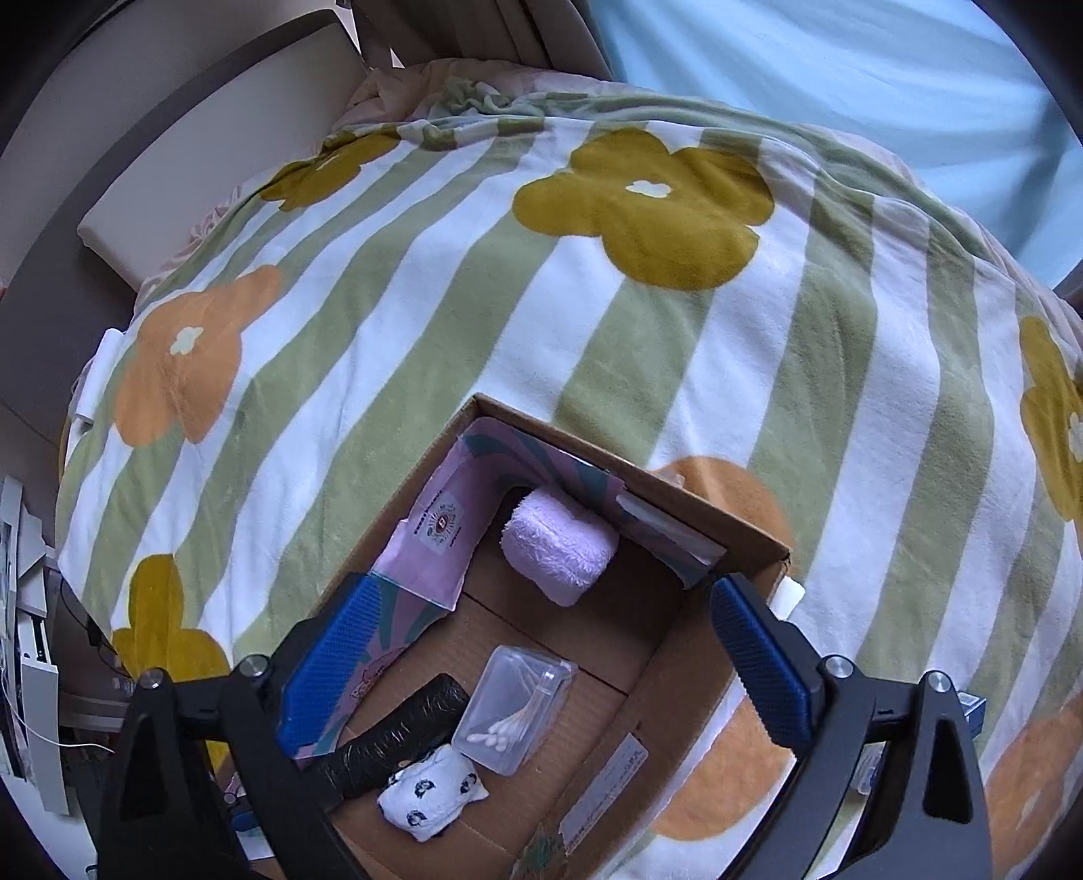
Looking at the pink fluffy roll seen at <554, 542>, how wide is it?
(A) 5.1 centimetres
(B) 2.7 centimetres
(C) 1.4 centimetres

(A) 5.1 centimetres

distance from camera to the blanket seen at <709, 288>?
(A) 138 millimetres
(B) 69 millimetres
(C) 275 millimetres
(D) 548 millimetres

(C) 275 millimetres

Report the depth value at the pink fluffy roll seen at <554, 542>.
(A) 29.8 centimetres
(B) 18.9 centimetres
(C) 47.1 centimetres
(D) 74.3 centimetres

(B) 18.9 centimetres

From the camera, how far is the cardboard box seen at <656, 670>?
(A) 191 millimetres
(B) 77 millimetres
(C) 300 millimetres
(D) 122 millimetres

(A) 191 millimetres

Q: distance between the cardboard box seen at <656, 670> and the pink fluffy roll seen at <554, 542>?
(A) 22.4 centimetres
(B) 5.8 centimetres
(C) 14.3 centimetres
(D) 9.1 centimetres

(D) 9.1 centimetres

